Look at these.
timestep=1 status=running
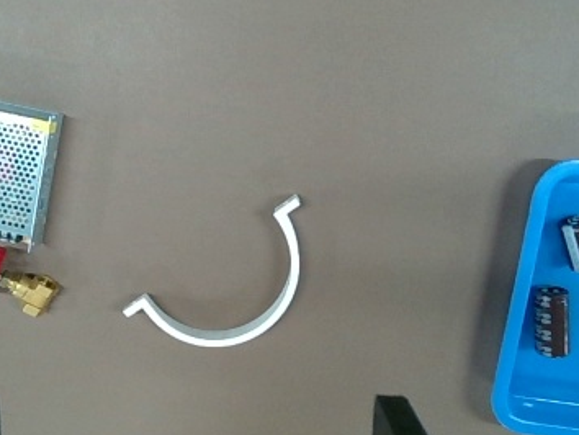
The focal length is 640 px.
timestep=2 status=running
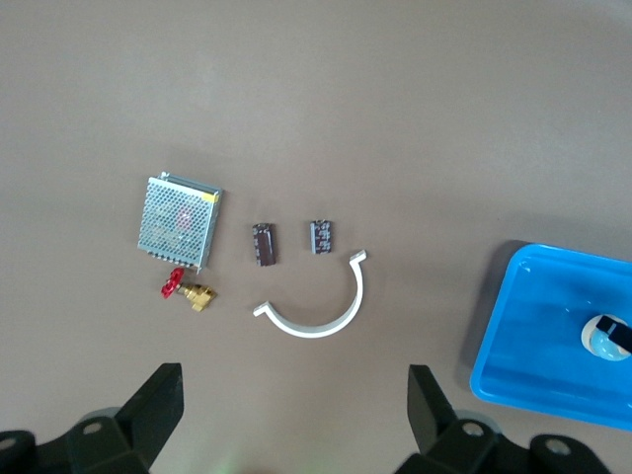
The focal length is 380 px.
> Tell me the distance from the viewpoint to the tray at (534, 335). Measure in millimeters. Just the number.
610
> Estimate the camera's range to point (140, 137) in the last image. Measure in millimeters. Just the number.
573
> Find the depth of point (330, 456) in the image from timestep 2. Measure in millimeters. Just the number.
684
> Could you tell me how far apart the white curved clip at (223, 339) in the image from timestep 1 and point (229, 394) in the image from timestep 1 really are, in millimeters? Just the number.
71
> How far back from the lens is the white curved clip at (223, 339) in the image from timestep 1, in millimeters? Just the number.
608
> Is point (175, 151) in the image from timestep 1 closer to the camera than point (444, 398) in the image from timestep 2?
no
